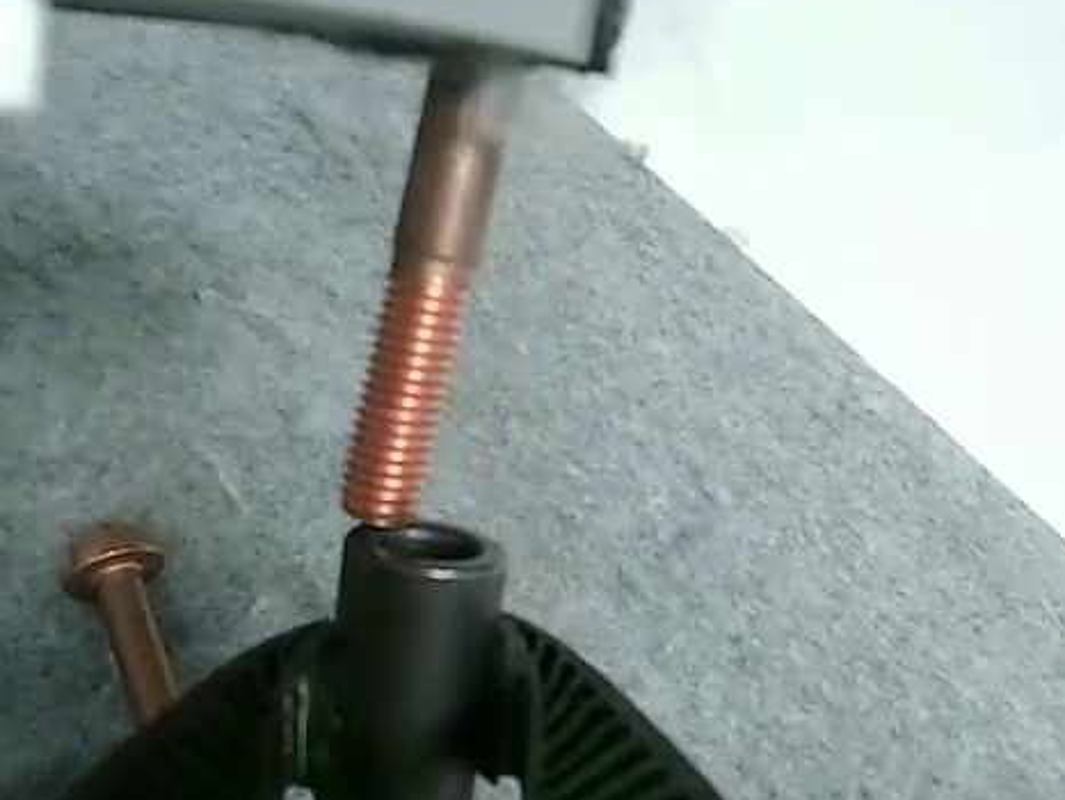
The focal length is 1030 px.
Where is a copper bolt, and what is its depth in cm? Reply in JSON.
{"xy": [467, 104], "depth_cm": 11.9}
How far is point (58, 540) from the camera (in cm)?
22.0
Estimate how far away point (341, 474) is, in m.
0.267
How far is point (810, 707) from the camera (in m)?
0.291
